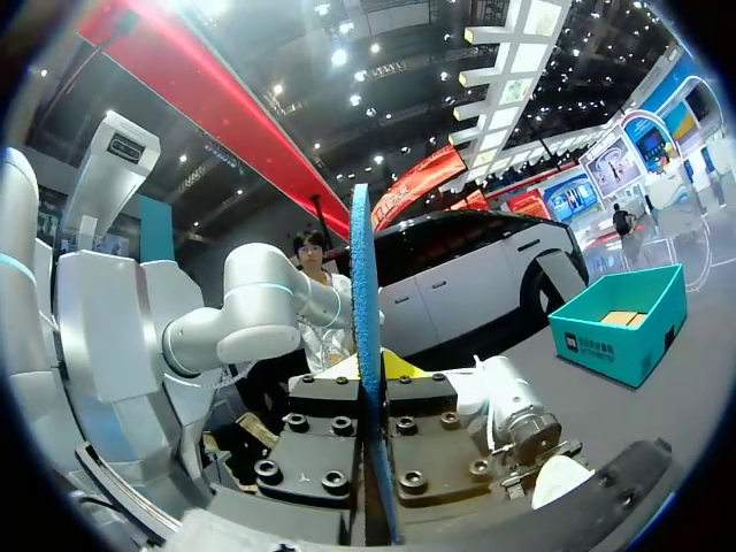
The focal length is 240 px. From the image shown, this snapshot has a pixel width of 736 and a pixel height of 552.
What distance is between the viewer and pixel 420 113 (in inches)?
205.64

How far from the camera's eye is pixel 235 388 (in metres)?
2.87

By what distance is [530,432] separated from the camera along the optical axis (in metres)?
0.21

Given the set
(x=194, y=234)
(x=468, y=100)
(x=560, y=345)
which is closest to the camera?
(x=560, y=345)

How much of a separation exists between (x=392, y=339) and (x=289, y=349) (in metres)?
2.36

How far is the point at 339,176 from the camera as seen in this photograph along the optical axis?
21.143 ft

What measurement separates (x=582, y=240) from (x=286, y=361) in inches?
277.84

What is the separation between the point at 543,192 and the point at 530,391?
6974mm

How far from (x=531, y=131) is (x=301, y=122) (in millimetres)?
6864

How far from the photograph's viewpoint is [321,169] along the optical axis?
237.02 inches

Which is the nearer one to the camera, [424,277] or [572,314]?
[572,314]

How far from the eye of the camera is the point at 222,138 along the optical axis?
3.50m

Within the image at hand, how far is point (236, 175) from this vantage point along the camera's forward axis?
486.3cm

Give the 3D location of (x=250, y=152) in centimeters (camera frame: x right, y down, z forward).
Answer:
(-248.9, -227.3, 410.6)

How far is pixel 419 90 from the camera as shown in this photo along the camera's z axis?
452.3 centimetres

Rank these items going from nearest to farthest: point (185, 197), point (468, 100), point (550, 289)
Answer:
point (550, 289)
point (185, 197)
point (468, 100)

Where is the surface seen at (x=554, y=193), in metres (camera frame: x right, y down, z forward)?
(5.035, -1.971, 5.185)

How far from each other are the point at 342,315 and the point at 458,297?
7.175 feet

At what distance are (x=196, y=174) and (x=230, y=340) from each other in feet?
19.27

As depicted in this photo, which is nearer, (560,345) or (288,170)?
(560,345)

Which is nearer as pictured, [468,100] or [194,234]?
[468,100]

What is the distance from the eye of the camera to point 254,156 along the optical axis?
14.054 ft

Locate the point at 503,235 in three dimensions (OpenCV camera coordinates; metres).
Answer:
(1.519, -0.348, 2.560)
